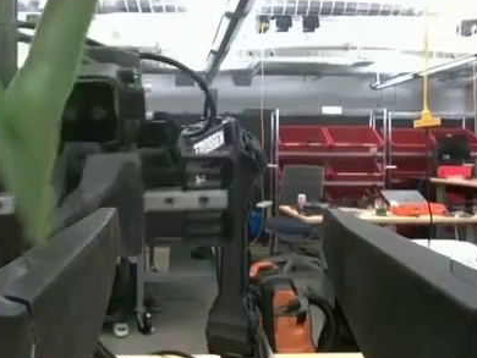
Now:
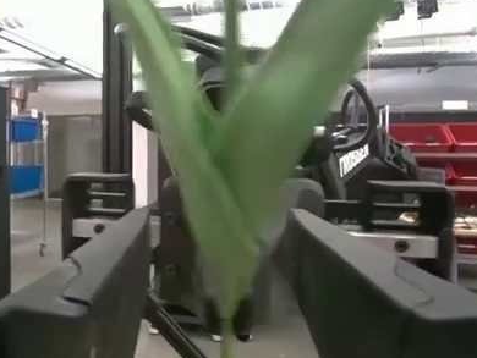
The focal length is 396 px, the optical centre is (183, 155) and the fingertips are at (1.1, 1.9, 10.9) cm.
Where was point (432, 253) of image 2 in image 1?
[225, 203]
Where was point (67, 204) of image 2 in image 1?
out of view
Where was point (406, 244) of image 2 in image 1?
[206, 198]
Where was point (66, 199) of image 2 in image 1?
out of view
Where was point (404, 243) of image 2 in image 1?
[205, 197]
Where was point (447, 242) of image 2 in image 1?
[238, 195]
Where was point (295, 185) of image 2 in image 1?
[120, 156]
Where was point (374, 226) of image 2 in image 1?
[188, 187]
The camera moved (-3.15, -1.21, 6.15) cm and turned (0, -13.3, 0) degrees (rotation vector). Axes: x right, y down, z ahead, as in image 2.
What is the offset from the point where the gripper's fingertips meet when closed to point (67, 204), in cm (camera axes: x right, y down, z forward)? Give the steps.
In image 1: out of view, so can't triangulate
Estimated depth: about 21.2 cm
Right of the camera = (x - centre x) * depth / focal length = (67 - 183) * 21.2 / 396 = -6.2 cm
Down from the camera = (y - centre y) * depth / focal length = (204 - 155) * 21.2 / 396 = 2.6 cm
Offset = (right, down, depth) - fingertips = (-6.2, 2.6, 21.2) - (1.1, 1.9, 10.9) = (-7.3, 0.7, 10.3) cm
Between the fingers? no
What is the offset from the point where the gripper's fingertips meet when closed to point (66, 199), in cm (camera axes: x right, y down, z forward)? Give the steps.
In image 1: out of view, so can't triangulate
Estimated depth: about 21.2 cm
Right of the camera = (x - centre x) * depth / focal length = (66 - 183) * 21.2 / 396 = -6.3 cm
Down from the camera = (y - centre y) * depth / focal length = (199 - 155) * 21.2 / 396 = 2.4 cm
Offset = (right, down, depth) - fingertips = (-6.3, 2.4, 21.2) - (1.1, 1.9, 10.9) = (-7.4, 0.5, 10.3) cm
Between the fingers? no
